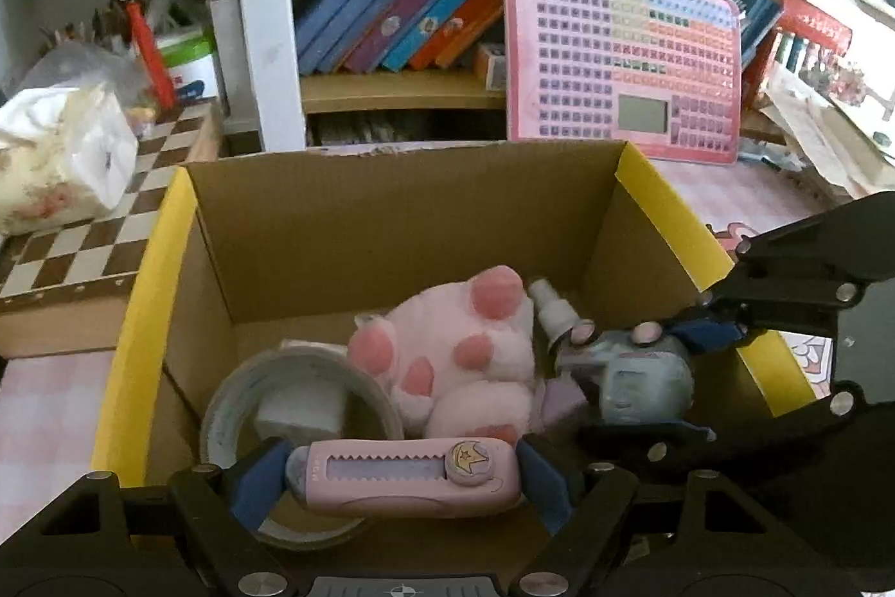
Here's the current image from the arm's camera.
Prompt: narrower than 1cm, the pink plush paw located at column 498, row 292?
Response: No

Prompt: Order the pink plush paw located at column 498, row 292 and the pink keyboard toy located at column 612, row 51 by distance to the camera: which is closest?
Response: pink plush paw

